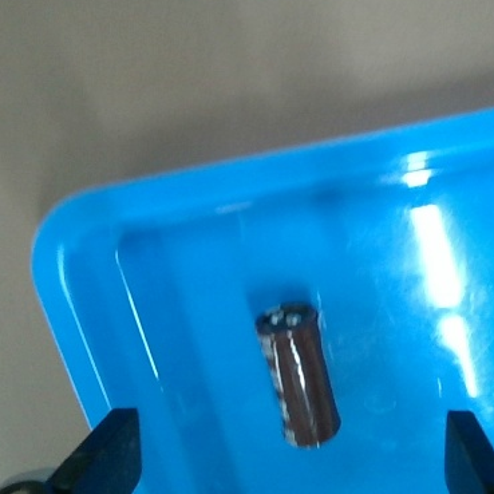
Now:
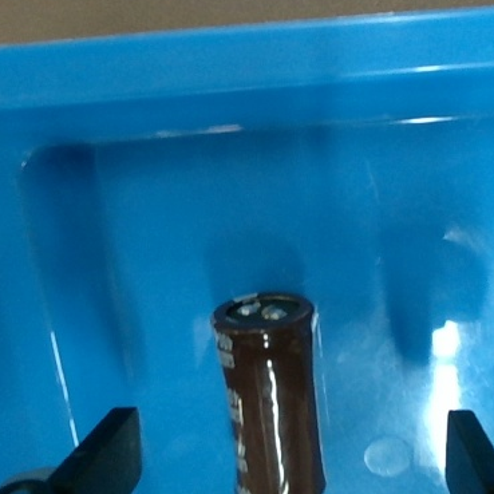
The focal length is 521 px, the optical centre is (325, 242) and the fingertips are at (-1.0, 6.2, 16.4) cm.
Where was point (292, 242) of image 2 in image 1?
[300, 272]
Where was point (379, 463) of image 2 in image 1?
[375, 406]
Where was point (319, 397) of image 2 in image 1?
[329, 366]
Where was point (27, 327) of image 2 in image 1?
[131, 340]
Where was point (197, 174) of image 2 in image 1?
[232, 236]
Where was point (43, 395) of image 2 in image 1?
[144, 376]
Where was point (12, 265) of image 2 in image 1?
[118, 305]
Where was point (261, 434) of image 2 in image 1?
[295, 395]
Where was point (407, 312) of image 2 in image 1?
[381, 306]
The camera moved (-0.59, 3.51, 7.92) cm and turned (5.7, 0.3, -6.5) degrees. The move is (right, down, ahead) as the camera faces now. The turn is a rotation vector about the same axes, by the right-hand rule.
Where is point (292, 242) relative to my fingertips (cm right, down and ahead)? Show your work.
In image 1: (300, 272)
Lens distortion: small
Corrected for the turn = (300, 272) rotated by (-5.7, -0.3, 6.5) degrees = (291, 321)
Disparity in y = 321 - 242 = 79 px
Pixels from centre = 321 - 242 = 79 px
Depth = (focal length * move down - pixels from centre * move ahead) / disparity = (521 * 3.51 - 79 * 7.92) / 79 = (1828.71 - 625.68) / 79 = 1203.03 / 79 = 15.2 cm
Right of the camera = (x - centre x) * depth / focal length = (292 - 325) * 15.2 / 521 = -1.0 cm
Down from the camera = (y - centre y) * depth / focal length = (242 - 242) * 15.2 / 521 = 0.0 cm
From the fingertips = (right, down, depth) - fingertips = (-1.0, 0.0, 15.2) - (-1.0, 6.2, 16.4) = (0.0, -6.2, -1.2) cm
If I closed now, would that point be between the fingertips? no
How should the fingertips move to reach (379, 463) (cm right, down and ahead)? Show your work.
In image 1: (375, 406)
Lens distortion: small
Corrected for the turn = (375, 406) rotated by (-5.7, -0.3, 6.5) degrees = (351, 470)
Disparity in x = 351 - 379 = -28 px
Pixels from centre = 351 - 325 = 26 px
Depth = (focal length * move right - pixels from centre * move ahead) / disparity = (521 * (-0.59) - 26 * 7.92) / (-28) = (-307.39 - 205.92) / (-28) = -513.31 / (-28) = 18.3 cm
Right of the camera = (x - centre x) * depth / focal length = (379 - 325) * 18.3 / 521 = 1.9 cm
Down from the camera = (y - centre y) * depth / focal length = (463 - 242) * 18.3 / 521 = 7.8 cm
From the fingertips = (right, down, depth) - fingertips = (1.9, 7.8, 18.3) - (-1.0, 6.2, 16.4) = (2.9, 1.6, 1.9) cm
If I closed now, would that point be between the fingertips? no
